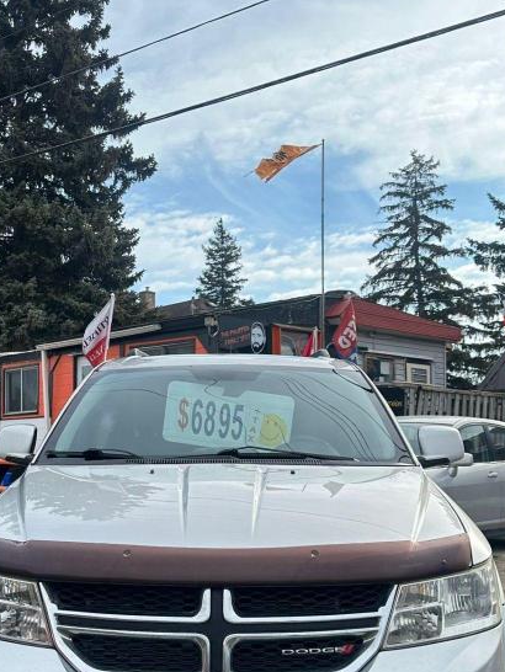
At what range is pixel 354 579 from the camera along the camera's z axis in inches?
90.3

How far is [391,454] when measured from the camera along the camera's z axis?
355cm

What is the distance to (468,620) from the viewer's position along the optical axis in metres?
2.43

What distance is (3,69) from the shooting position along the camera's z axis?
2978cm

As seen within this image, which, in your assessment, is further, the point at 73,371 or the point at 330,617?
the point at 73,371

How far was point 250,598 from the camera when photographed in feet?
7.49

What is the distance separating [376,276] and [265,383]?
45.4 m

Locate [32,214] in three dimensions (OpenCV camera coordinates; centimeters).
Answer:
(-701, -385, 2761)

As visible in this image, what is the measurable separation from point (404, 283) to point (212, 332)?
31.6m

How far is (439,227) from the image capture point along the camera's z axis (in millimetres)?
48300

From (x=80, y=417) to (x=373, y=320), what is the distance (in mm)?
24783

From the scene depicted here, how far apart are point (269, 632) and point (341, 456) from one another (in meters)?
1.30

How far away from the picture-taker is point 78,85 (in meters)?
30.3

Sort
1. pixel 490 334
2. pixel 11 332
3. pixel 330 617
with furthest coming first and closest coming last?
pixel 490 334 > pixel 11 332 > pixel 330 617

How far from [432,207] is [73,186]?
82.3 ft

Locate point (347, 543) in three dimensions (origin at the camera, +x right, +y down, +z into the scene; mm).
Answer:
(264, 576, 2373)

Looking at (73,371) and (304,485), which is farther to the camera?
(73,371)

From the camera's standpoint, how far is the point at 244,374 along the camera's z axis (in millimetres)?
4117

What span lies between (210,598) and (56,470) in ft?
3.95

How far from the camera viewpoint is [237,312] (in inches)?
727

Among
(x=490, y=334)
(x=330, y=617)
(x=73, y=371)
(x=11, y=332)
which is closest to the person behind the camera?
(x=330, y=617)

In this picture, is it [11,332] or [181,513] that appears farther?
[11,332]

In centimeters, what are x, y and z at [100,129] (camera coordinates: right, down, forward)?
(-537, -725, 3080)
